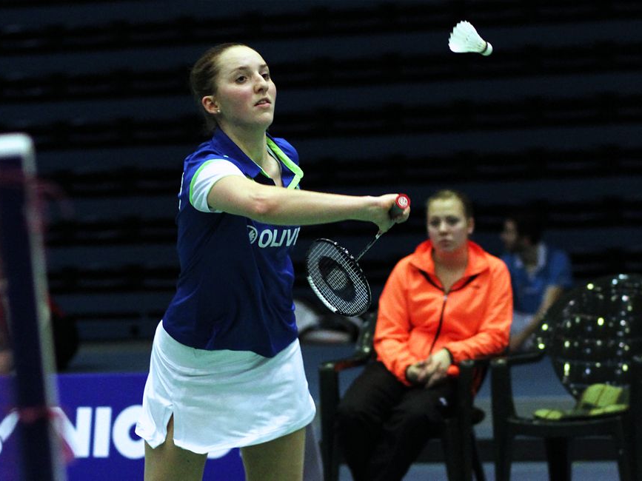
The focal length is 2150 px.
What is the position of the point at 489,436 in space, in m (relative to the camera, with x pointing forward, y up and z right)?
(11.22, -1.03, 0.88)

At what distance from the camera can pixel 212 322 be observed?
524 cm

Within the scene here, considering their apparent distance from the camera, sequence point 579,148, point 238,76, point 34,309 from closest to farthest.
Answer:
point 34,309 < point 238,76 < point 579,148

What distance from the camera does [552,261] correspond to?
1419cm

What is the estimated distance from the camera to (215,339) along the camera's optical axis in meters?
5.21

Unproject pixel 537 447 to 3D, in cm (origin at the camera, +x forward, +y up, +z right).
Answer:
(1111, -107, 112)

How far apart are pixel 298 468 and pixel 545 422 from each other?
322 centimetres

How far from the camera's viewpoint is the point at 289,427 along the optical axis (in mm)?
5371

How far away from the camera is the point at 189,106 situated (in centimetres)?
1827

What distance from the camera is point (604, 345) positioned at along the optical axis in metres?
9.32

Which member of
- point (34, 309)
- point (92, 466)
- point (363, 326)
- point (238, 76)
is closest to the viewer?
point (34, 309)

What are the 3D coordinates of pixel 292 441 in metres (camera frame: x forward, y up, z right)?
(5.43, -0.51, -0.07)

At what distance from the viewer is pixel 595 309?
9.45m

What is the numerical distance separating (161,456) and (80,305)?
1305cm

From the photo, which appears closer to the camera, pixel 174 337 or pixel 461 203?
pixel 174 337

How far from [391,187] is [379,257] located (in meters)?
0.72

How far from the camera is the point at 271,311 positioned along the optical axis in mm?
5309

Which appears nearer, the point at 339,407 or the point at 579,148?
the point at 339,407

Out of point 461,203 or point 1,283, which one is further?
point 461,203

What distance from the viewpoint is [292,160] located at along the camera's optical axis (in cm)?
572

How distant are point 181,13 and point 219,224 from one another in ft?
43.3

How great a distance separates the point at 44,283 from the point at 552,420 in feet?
17.9

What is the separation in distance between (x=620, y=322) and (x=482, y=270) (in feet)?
2.26
